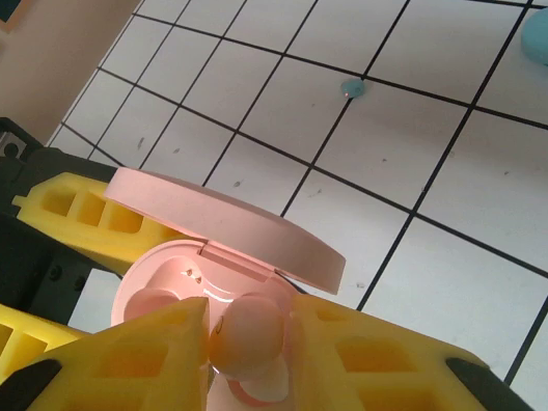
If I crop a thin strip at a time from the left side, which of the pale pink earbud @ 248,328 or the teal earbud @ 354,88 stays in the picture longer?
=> the teal earbud
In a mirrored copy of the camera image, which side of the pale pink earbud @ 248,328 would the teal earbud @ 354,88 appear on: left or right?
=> left
